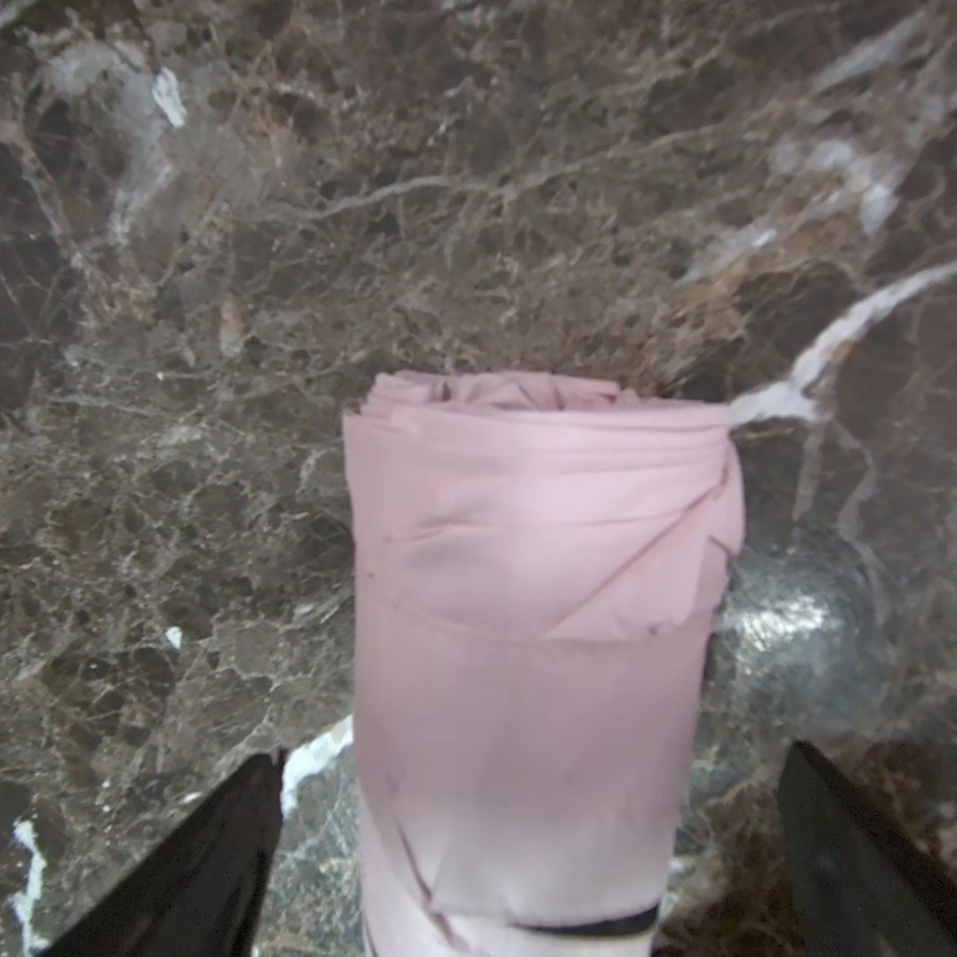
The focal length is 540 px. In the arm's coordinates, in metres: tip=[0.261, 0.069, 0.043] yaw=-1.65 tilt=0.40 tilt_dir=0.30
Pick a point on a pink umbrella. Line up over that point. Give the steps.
Pink umbrella: at (521, 785)
Going straight down, the gripper lands at: (531, 791)
Error right in the picture ~ -0.001 m
Error up in the picture ~ 0.007 m
Picture right, in the arm's axes = (cos(yaw), sin(yaw)) = (cos(-1.65), sin(-1.65)) = (-0.079, -0.997)
Picture up, in the arm's axes = (-sin(yaw), cos(yaw)) = (0.997, -0.079)
Move = error right * picture right + error up * picture up = -0.001 * (-0.079, -0.997) + 0.007 * (0.997, -0.079) = (0.007, 0.000) m
New position = tip + move = (0.261, 0.069) + (0.007, 0.000) = (0.268, 0.069) m
Length of the move = sqrt(0.007**2 + 0.000**2) = 0.007 m
Lined up before the move (within 0.02 m)? 0.007 < 0.02, so yes
